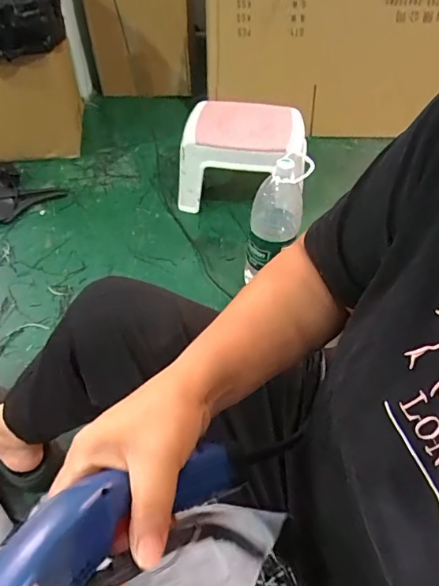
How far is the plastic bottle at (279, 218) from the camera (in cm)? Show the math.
Endpoints: (282, 157), (251, 279)
Real size ≈ 26.4 cm
Apparent size = √((282 - 251)² + (279 - 157)²) = 126 px
Focal length ≈ 450 px
Distance = focal length · real size / apparent size = 450 · 26.4 / 126 = 94.3 cm
